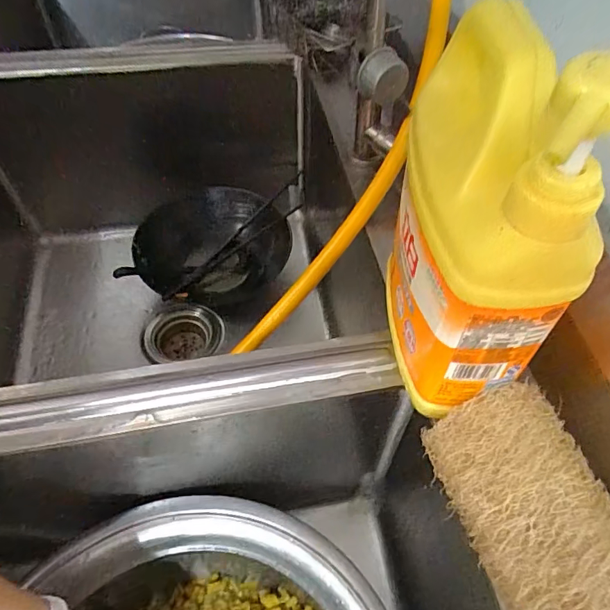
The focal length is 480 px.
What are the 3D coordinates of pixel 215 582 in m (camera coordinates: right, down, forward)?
(-0.090, 0.281, 0.473)

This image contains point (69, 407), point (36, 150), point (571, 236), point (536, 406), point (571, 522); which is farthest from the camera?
point (36, 150)

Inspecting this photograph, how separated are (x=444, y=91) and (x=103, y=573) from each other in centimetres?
47.0

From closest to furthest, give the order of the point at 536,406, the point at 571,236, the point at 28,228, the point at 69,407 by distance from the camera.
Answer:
the point at 571,236, the point at 536,406, the point at 69,407, the point at 28,228

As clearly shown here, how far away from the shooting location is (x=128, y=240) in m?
0.792

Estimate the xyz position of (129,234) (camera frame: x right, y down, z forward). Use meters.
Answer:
(-0.285, -0.113, 0.799)

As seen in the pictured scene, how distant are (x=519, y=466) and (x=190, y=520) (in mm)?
315

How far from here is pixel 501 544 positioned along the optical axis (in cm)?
25.6

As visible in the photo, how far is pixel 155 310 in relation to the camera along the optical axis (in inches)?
28.54

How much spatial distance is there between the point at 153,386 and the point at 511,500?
0.818 feet

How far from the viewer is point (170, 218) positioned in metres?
0.739

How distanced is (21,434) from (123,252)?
502 millimetres

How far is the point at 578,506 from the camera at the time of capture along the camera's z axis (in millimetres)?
237

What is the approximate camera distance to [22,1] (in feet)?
3.706

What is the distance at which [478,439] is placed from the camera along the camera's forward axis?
0.897 feet

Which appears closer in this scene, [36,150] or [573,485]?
[573,485]

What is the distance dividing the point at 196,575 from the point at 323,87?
523 millimetres

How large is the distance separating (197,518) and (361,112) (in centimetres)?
43.9

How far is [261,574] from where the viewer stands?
1.577ft

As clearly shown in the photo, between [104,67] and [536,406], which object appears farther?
[104,67]

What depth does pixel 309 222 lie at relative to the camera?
2.835ft

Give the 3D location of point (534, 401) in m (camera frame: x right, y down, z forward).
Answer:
(0.133, 0.056, 0.270)

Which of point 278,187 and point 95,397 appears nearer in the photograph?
point 95,397
